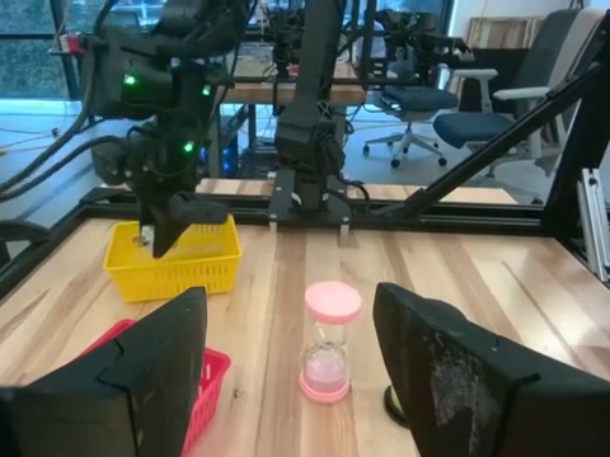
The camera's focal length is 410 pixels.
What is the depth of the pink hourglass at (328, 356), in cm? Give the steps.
Physical size ≈ 10.8 cm
Opposite edges: (325, 403), (334, 280)
Size in pixels = sqrt((334 - 325)^2 + (403 - 280)^2) = 123 px
Depth = focal length * physical size / size in pixels = 410 * 10.8 / 123 = 36.0 cm
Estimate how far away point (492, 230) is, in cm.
60.4
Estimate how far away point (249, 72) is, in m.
1.899
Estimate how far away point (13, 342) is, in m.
0.424
